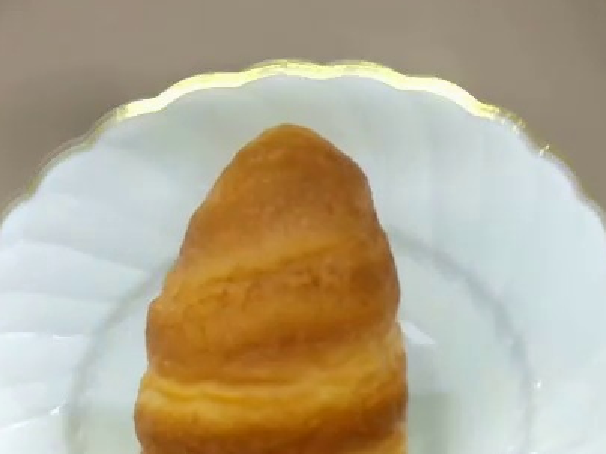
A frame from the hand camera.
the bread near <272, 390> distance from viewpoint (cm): 9.2
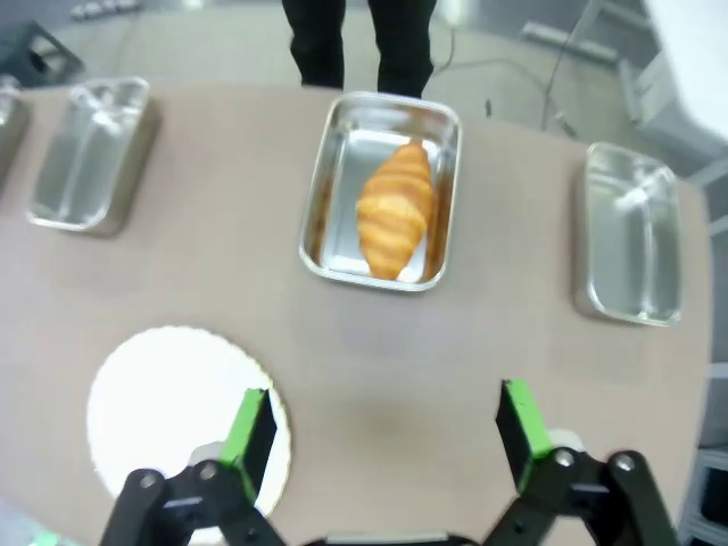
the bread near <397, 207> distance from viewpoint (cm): 35.5
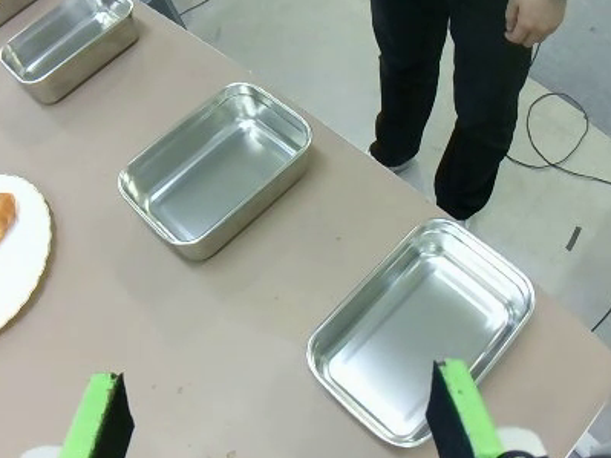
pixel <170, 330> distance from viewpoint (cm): 51.5
